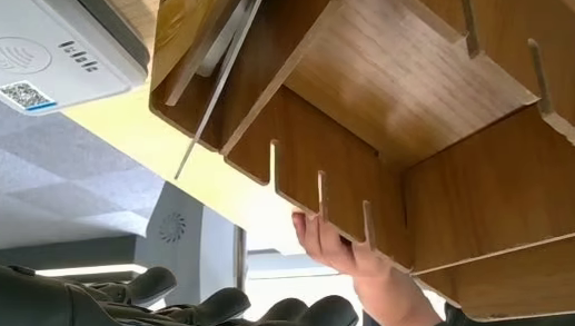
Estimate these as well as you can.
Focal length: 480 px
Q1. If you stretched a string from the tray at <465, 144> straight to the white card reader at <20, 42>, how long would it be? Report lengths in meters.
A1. 0.197 m

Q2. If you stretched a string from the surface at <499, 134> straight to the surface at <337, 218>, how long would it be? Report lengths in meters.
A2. 0.071 m

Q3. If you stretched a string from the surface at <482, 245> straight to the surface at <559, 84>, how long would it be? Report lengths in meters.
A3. 0.075 m

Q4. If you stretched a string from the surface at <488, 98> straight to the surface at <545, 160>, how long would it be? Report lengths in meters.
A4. 0.031 m

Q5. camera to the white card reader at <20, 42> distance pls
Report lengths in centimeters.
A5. 20.1 cm

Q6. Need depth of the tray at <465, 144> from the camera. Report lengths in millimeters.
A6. 213 mm

